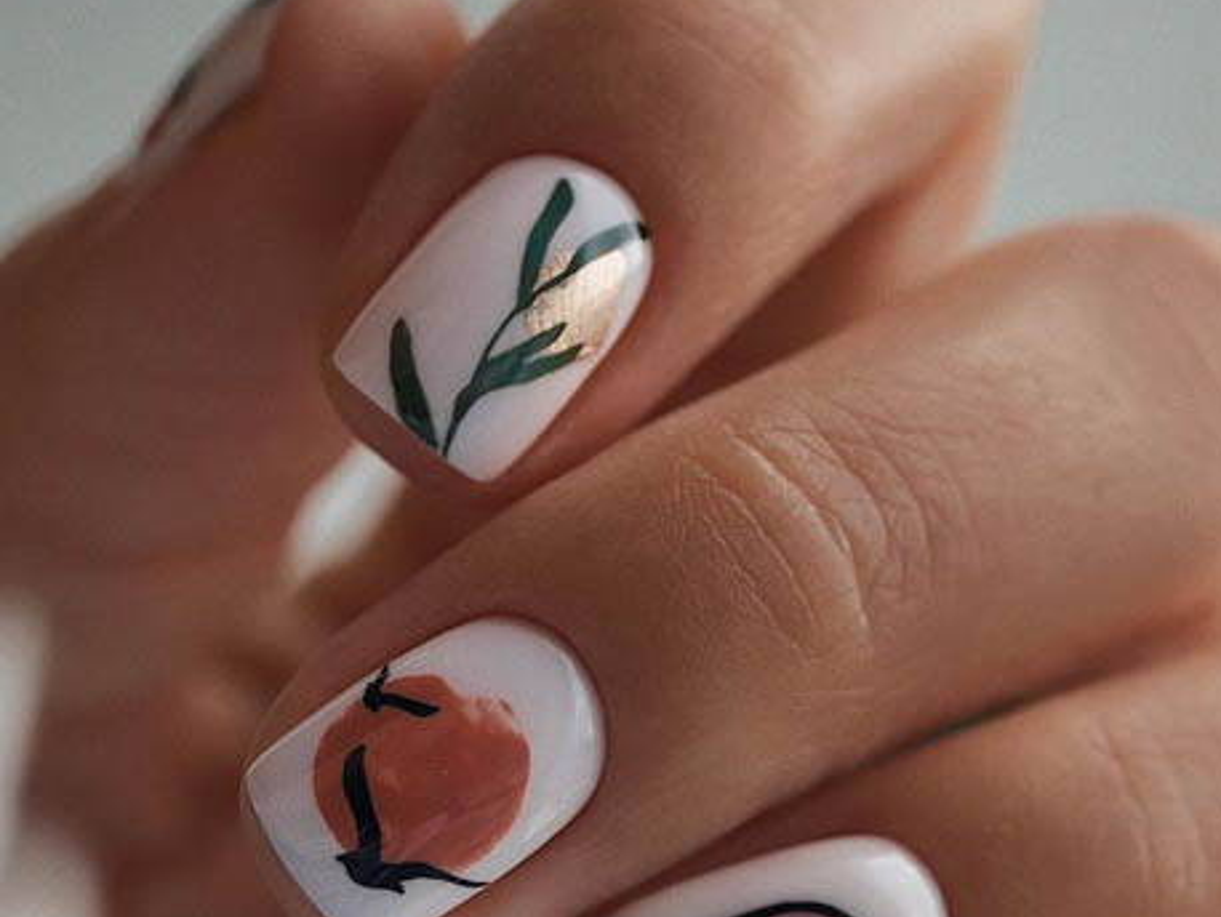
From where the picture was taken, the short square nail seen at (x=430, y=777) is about 0.12 m away.
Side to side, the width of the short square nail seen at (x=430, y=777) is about 0.01 m.
